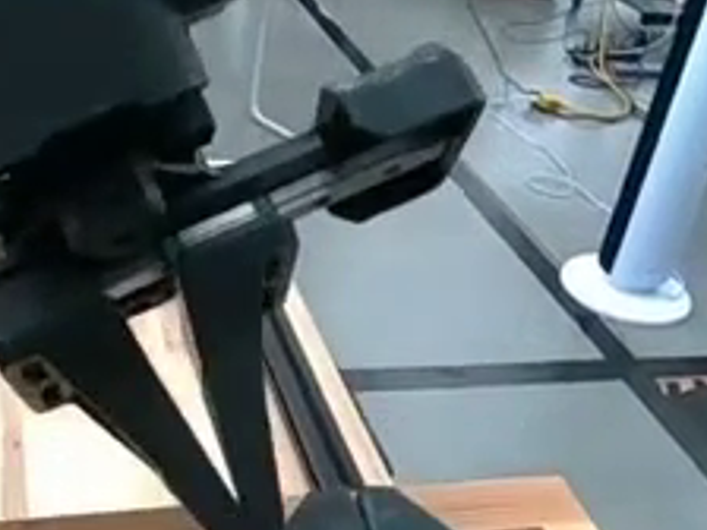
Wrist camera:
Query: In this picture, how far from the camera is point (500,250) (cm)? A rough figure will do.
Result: 243 cm
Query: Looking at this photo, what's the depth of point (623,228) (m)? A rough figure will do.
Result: 2.32 m
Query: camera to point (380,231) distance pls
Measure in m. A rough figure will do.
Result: 2.43 m
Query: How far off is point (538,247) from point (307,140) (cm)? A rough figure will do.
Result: 229 cm
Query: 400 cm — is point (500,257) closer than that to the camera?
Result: yes
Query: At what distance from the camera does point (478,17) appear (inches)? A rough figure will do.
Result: 163 in
